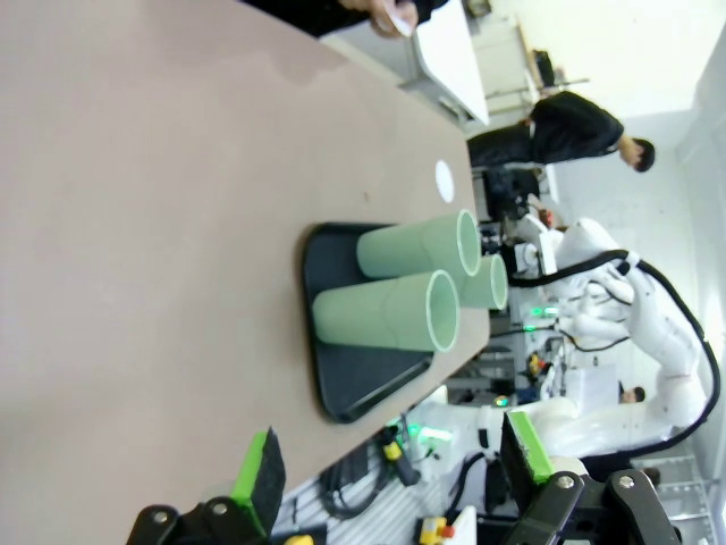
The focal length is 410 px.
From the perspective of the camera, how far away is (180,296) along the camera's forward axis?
0.37m

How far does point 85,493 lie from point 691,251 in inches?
212.90

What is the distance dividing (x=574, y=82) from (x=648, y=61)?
0.94 metres

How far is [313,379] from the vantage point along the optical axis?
0.55m

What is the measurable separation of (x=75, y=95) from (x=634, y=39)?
16.011ft

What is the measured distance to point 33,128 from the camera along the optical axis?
0.779 ft

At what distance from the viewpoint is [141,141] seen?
1.125 feet

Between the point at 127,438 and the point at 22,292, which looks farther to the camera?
the point at 127,438

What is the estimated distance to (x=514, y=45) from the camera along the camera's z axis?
3.81 meters

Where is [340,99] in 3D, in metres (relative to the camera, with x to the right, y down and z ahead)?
(-0.027, -0.325, 0.689)

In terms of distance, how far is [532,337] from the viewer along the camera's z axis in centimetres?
241.9

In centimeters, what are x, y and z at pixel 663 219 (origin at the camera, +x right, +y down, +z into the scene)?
(363.1, -72.2, 386.0)

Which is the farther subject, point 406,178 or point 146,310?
point 406,178

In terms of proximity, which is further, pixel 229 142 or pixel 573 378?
pixel 573 378

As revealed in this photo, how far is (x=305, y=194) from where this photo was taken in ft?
1.98

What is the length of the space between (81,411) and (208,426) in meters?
0.14

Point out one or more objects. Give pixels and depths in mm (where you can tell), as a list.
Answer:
- small white round disc [445,177]
- cups [391,312]: 424 mm

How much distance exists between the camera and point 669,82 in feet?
10.02
